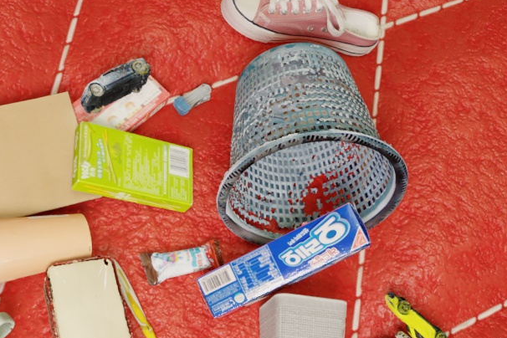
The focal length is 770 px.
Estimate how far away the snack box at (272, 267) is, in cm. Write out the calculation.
Endpoints: (205, 301), (362, 222)
Actual span ≈ 21.0 cm
Span in the image = √((362 - 205)² + (301 - 222)²) = 176 px
Distance from the camera = focal length · actual span / span in the image = 770 · 21.0 / 176 = 91.9 cm
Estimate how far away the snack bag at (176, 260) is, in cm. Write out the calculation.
Endpoints: (144, 270), (220, 249)
Actual span ≈ 9.8 cm
Span in the image = √((220 - 144)² + (270 - 249)²) = 79 px
Distance from the camera = focal length · actual span / span in the image = 770 · 9.8 / 79 = 95.5 cm
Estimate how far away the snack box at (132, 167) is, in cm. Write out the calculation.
Endpoints: (74, 154), (192, 179)
Actual span ≈ 15.3 cm
Span in the image = √((192 - 74)² + (179 - 154)²) = 121 px
Distance from the camera = focal length · actual span / span in the image = 770 · 15.3 / 121 = 97.4 cm
